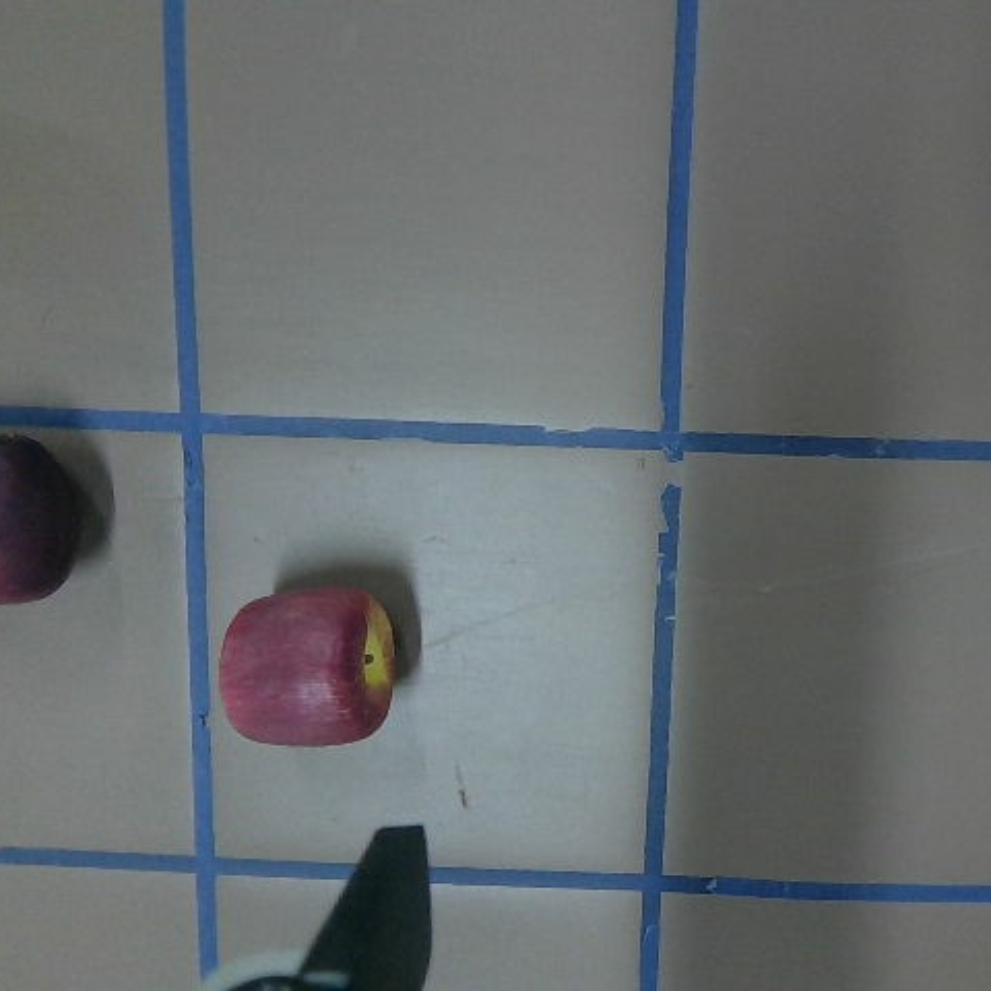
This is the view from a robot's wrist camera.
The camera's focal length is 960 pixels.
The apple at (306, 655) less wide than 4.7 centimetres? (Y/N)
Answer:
N.
